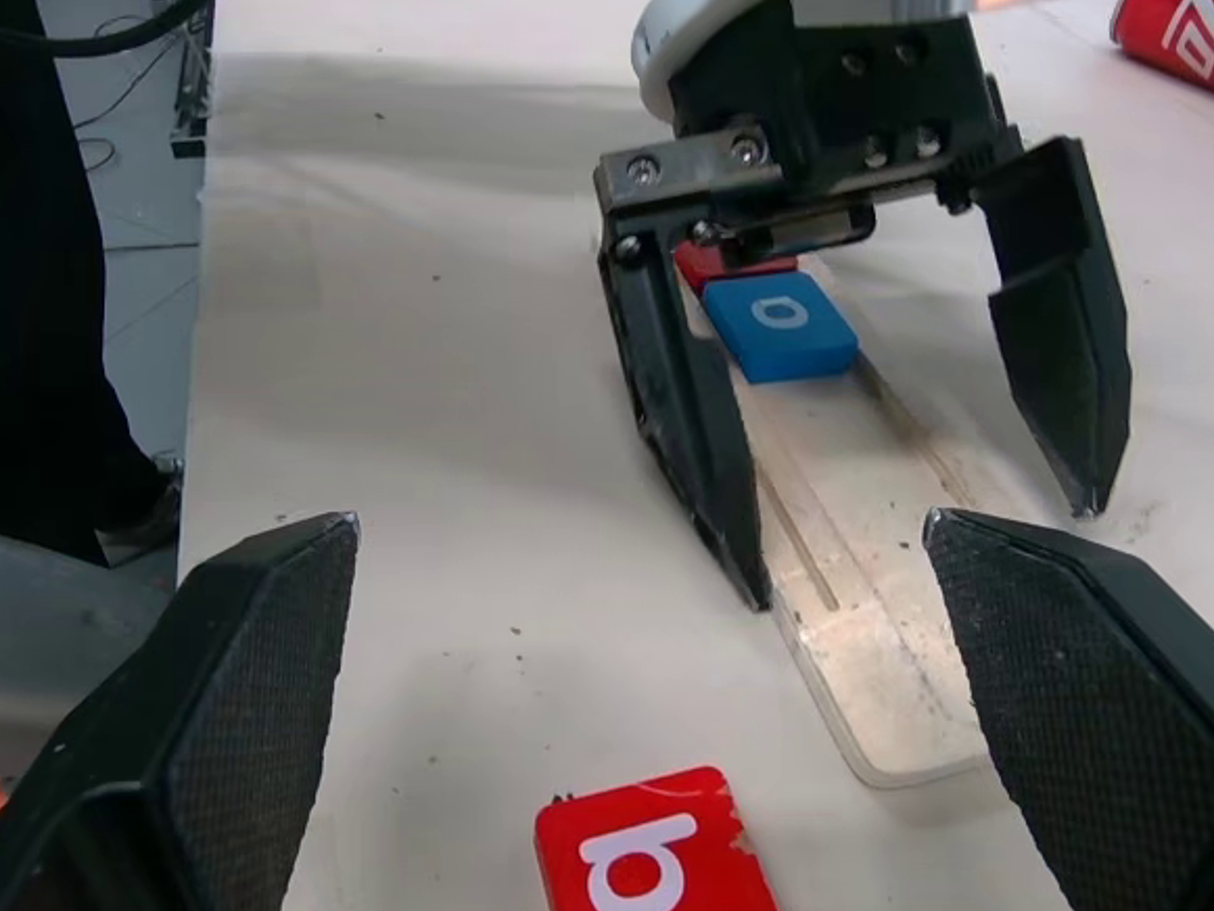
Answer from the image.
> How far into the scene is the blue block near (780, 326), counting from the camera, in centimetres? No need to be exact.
20 cm
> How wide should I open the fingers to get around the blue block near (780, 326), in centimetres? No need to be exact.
3 cm
